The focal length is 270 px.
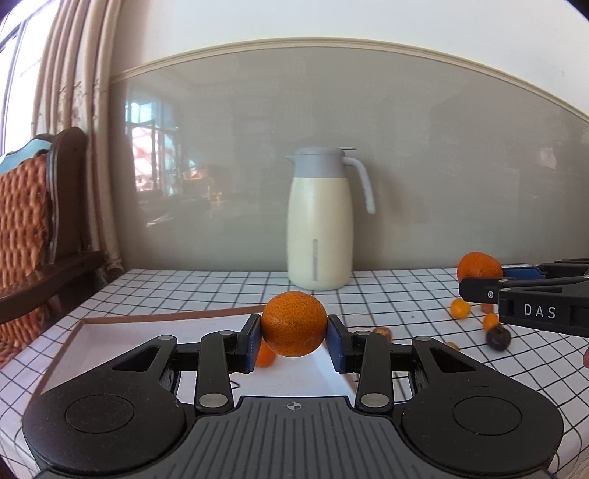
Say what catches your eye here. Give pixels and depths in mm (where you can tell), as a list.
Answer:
- small kumquat (265, 356)
- cream thermos jug (319, 217): 493 mm
- white tray (110, 343): 324 mm
- wooden chair (40, 220)
- dark plum (497, 337): 297 mm

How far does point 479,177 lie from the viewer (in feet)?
1.910

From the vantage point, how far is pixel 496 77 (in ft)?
1.619

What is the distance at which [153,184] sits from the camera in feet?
2.062

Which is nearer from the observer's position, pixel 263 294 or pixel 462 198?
pixel 263 294

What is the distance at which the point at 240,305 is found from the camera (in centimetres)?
47.9

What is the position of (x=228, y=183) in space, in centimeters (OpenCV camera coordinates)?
(-15.4, -16.7, 62.3)

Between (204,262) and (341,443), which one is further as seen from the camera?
(204,262)

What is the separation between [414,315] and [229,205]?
467 mm

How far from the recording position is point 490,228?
2.019 ft

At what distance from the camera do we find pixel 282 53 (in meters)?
0.528

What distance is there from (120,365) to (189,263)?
25.35 inches

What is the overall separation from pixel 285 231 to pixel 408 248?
30.8cm

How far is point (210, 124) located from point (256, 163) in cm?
15.3

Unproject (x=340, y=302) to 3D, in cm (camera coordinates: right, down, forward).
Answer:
(8.4, 8.7, 48.6)

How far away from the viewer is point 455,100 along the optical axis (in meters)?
0.532

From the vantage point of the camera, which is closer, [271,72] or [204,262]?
[271,72]

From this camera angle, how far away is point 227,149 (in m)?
0.600
